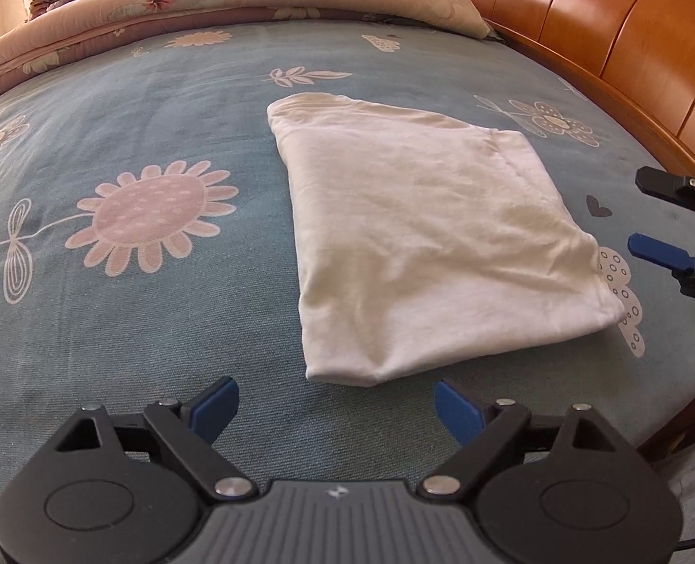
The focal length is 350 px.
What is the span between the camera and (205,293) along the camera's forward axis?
200 mm

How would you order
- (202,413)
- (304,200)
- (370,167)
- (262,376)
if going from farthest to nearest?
1. (370,167)
2. (304,200)
3. (262,376)
4. (202,413)

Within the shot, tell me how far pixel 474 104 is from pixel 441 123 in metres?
0.167

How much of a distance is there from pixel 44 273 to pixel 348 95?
378mm

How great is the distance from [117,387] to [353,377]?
12.9 cm

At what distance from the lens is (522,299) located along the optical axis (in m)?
0.200

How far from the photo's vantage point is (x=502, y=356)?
0.642 ft

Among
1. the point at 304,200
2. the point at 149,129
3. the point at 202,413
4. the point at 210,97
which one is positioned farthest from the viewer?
the point at 210,97

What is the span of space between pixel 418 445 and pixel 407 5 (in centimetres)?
101.2

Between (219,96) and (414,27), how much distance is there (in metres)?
0.713

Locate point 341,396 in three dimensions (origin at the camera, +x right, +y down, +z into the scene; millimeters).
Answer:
(-3, 58, 173)

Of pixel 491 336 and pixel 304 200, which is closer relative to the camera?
pixel 491 336

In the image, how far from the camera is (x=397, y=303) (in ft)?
0.609

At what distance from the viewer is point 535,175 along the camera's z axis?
27.3cm

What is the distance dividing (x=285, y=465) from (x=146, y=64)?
67.2 centimetres

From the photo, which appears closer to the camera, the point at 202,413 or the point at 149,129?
the point at 202,413

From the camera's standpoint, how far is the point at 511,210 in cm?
24.1

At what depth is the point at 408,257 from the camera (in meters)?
0.204

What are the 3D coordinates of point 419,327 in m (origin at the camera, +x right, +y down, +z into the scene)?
(0.037, 0.023, 0.179)

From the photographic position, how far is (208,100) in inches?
14.62

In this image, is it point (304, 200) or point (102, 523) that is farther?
point (304, 200)

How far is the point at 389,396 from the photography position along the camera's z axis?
0.176 metres

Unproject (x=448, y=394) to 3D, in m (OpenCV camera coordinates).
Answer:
(0.039, 0.042, 0.126)
